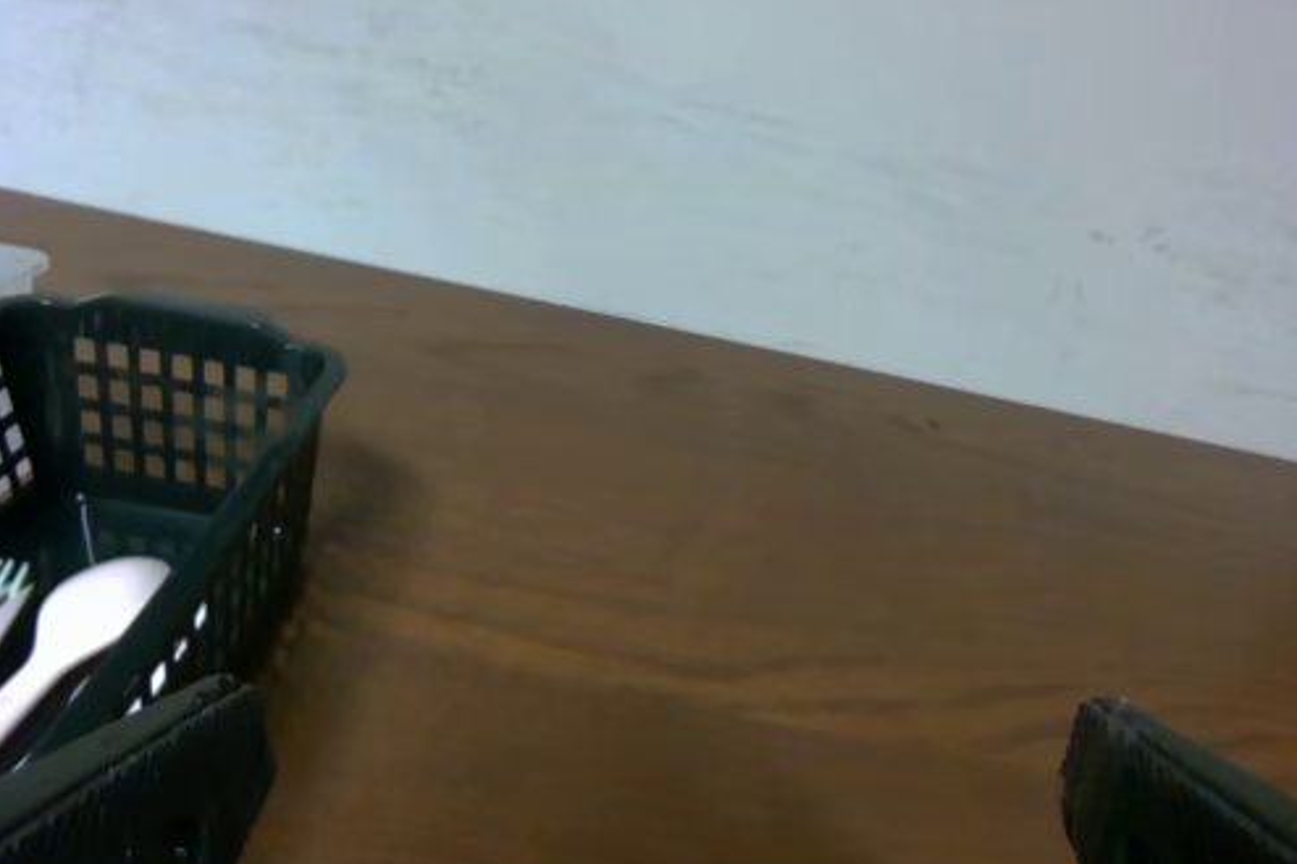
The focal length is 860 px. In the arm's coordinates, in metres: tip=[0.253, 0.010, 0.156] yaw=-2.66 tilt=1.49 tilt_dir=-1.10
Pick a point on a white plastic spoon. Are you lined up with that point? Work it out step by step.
White plastic spoon: pixel (93, 607)
Going straight down, the gripper lands: below the picture
Offset right in the picture ≈ -0.174 m
Offset up in the picture ≈ 0.155 m
Picture right, in the arm's axes = (cos(yaw), sin(yaw)) = (cos(-2.66), sin(-2.66)) = (-0.886, -0.463)
Picture up, in the arm's axes = (-sin(yaw), cos(yaw)) = (0.463, -0.886)
Move = offset right * picture right + offset up * picture up = -0.174 * (-0.886, -0.463) + 0.155 * (0.463, -0.886) = (0.226, -0.057) m
Goal = tip + move = (0.253, 0.010) + (0.226, -0.057) = (0.479, -0.047) m
Distance to move = sqrt(0.226^2 + (-0.057)^2) = 0.233 m
Lined up (within 0.02 m)? 0.233 >= 0.02, so no
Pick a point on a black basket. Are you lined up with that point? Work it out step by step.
Black basket: pixel (80, 432)
Going straight down, the gripper lands: below the picture
Offset right in the picture ≈ -0.214 m
Offset up in the picture ≈ 0.225 m
Picture right, in the arm's axes = (cos(yaw), sin(yaw)) = (cos(-2.66), sin(-2.66)) = (-0.886, -0.463)
Picture up, in the arm's axes = (-sin(yaw), cos(yaw)) = (0.463, -0.886)
Move = offset right * picture right + offset up * picture up = -0.214 * (-0.886, -0.463) + 0.225 * (0.463, -0.886) = (0.294, -0.100) m
Goal = tip + move = (0.253, 0.010) + (0.294, -0.100) = (0.547, -0.090) m
Distance to move = sqrt(0.294^2 + (-0.100)^2) = 0.311 m
Lined up (within 0.02 m)? 0.311 >= 0.02, so no
